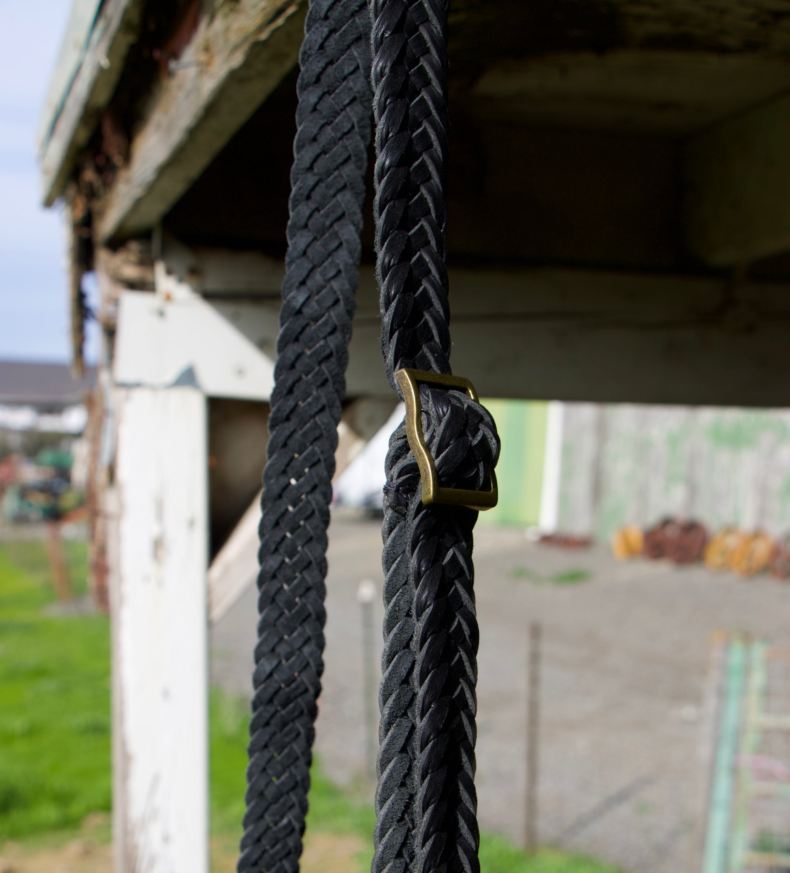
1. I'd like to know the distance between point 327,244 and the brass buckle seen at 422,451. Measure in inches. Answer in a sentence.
I get 2.3 inches.
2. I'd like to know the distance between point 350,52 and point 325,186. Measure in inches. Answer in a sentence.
I get 1.4 inches.
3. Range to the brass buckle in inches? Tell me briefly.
Looks like 13.3 inches.
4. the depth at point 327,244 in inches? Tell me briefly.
Somewhere near 13.6 inches.
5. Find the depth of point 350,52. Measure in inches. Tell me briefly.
Roughly 13.6 inches.
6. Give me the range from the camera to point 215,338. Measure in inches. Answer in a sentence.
I'd estimate 15.1 inches.
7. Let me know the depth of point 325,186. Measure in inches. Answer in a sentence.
That's 13.6 inches.
